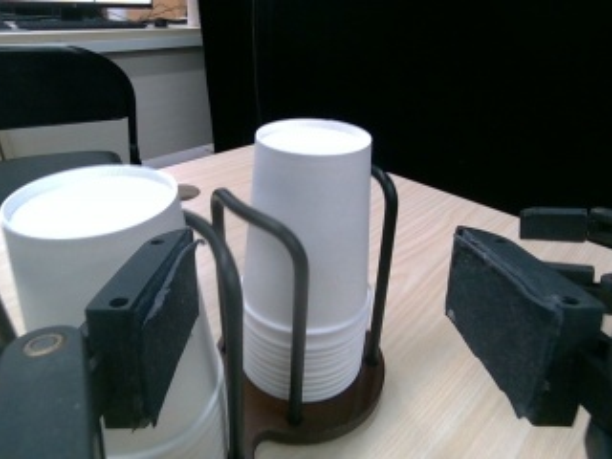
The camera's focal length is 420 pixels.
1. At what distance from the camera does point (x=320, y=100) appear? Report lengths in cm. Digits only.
138.5
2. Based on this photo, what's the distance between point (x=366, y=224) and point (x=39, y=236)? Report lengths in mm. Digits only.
140
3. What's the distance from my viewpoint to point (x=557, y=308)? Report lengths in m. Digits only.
0.068
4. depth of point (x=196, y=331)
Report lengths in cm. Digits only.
15.2
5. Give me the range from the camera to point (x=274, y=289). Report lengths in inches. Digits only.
8.0
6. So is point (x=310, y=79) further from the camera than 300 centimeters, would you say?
no
